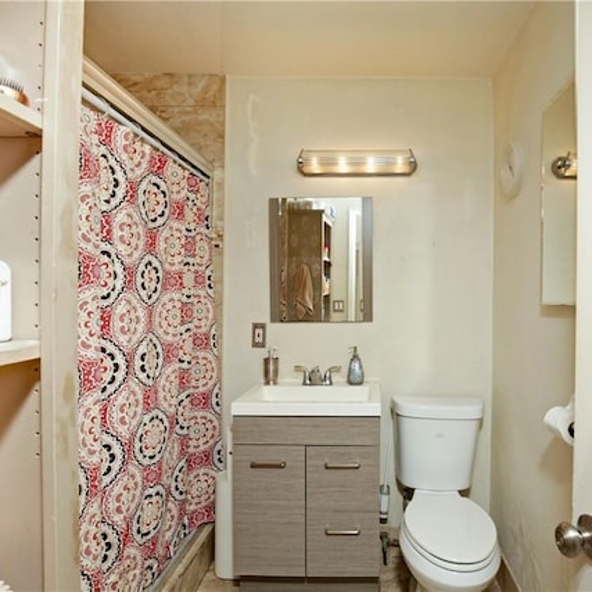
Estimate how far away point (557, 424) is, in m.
1.086
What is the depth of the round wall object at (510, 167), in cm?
171.6
